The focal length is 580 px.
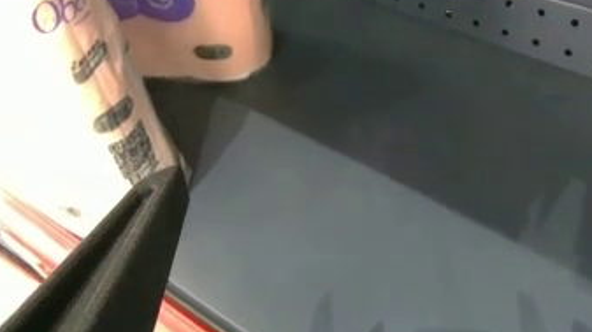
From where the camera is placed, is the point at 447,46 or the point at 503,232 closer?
the point at 503,232

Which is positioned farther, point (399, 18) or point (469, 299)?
point (399, 18)

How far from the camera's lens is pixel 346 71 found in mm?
438

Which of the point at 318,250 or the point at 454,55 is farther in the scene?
the point at 454,55

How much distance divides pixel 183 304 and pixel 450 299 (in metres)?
0.154

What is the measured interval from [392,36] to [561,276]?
0.239m

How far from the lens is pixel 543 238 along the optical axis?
317mm

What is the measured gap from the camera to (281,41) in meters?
0.473

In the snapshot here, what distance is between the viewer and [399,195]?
1.163ft

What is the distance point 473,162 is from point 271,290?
0.152 m

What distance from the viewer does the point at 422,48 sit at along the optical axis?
0.445 m

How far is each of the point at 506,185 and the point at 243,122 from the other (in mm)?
188

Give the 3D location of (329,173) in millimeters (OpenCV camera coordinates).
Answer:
(23, 5, 376)

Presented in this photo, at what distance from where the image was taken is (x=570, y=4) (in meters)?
0.376

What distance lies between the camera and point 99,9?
27.9 centimetres

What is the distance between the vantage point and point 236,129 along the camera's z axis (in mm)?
416

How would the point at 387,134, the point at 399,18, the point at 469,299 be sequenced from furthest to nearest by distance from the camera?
the point at 399,18, the point at 387,134, the point at 469,299

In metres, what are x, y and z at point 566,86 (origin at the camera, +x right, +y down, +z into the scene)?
(0.194, -0.057, 0.396)

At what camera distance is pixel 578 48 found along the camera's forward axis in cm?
39.1

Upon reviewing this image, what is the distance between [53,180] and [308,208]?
14.3 cm

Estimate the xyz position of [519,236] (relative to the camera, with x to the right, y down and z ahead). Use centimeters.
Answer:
(13.0, 4.1, 32.1)

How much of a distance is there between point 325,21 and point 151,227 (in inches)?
15.69

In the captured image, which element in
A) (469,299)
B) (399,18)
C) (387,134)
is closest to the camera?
(469,299)
